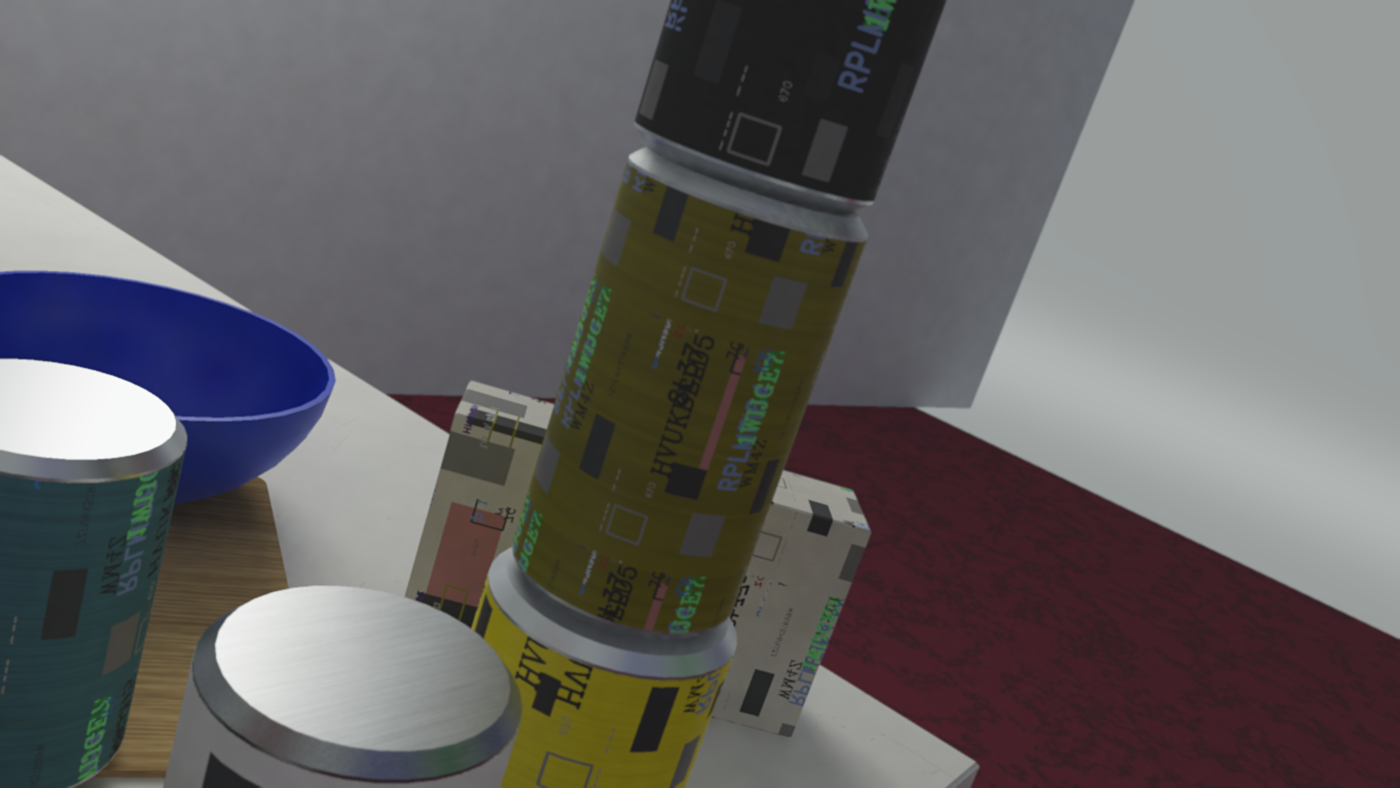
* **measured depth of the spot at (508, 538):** 0.494 m
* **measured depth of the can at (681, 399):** 0.309 m
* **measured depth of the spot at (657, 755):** 0.337 m
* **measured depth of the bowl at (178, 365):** 0.616 m
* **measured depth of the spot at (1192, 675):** 3.257 m
